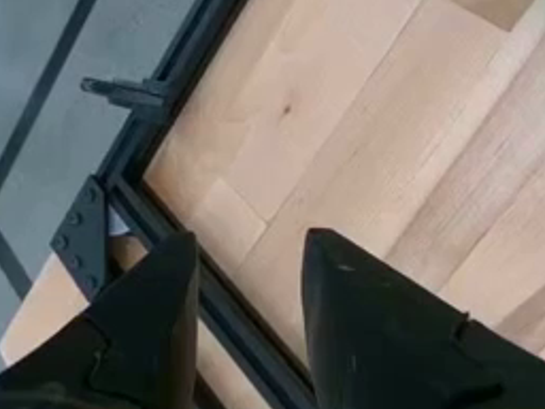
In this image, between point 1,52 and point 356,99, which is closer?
point 356,99

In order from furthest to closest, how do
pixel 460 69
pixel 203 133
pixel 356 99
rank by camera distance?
pixel 203 133 > pixel 356 99 > pixel 460 69

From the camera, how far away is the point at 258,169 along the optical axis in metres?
0.398

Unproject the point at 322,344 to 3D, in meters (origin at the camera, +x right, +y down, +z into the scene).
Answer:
(0.006, 0.019, 0.097)

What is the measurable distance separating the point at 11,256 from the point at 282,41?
181.0 cm

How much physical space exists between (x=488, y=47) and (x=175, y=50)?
18.5 cm

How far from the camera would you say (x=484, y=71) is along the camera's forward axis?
32.8 cm

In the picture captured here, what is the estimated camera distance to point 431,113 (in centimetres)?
34.2

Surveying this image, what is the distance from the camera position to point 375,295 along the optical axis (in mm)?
84

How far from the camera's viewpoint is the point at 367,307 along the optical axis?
0.081m

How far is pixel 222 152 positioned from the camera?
415mm

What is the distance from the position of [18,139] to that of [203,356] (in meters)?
1.809

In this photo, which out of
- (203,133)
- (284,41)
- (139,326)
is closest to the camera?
(139,326)

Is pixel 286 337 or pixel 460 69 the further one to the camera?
pixel 286 337

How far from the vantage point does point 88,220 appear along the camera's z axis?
0.447 metres

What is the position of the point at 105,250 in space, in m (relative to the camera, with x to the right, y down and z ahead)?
(-0.108, 0.029, 0.436)

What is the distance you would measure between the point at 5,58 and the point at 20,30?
10.8 centimetres

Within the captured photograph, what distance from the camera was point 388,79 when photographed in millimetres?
355

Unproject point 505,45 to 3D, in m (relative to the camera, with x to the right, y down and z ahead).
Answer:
(0.104, -0.073, 0.323)

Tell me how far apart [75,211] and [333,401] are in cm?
38.7

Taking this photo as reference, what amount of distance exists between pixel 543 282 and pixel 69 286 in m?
0.312

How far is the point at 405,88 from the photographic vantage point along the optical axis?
1.148ft
